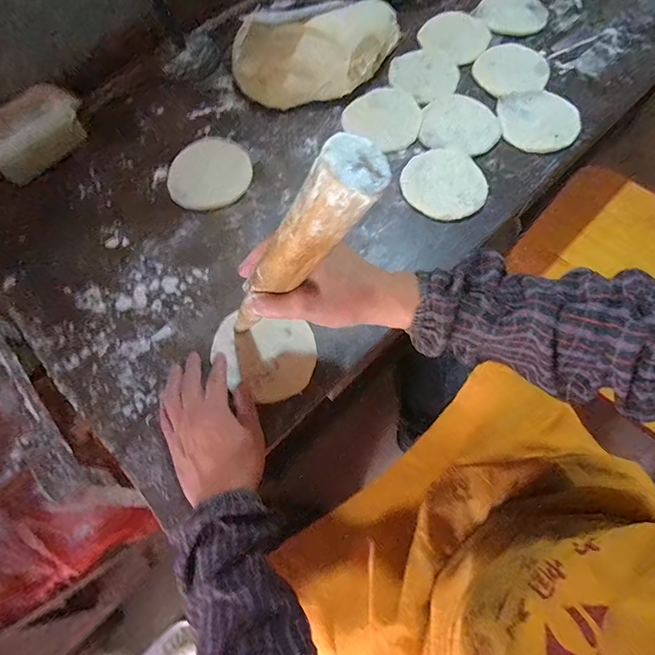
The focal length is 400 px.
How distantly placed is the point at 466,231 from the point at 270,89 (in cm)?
35.0

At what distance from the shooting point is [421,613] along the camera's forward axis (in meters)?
0.430

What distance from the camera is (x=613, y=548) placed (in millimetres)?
306

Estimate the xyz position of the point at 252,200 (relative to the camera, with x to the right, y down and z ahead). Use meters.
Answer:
(-0.102, -0.171, 0.544)

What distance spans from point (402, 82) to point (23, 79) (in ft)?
1.805

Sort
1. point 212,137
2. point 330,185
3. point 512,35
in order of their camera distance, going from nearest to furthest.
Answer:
point 330,185 < point 212,137 < point 512,35

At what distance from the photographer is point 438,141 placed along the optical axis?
0.567 m

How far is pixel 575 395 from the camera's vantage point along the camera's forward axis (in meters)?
0.335

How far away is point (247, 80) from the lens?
0.583 metres

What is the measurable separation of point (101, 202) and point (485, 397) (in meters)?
0.608

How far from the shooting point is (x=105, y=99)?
62.2cm

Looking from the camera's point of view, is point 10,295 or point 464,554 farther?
point 10,295

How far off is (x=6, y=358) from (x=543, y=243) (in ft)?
2.622

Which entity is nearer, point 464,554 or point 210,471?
point 210,471

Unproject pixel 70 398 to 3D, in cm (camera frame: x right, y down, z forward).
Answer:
(-28.9, 8.0, 45.2)

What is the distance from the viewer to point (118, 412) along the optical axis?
1.453 ft

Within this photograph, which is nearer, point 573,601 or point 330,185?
point 330,185

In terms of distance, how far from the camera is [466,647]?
14.08 inches

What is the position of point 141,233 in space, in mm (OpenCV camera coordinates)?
(-243, -123, 525)

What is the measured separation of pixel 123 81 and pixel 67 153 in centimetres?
16.7

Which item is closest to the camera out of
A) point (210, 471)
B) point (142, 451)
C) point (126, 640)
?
point (210, 471)

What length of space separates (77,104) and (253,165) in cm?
27.5

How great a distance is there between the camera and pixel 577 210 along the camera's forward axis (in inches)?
28.40
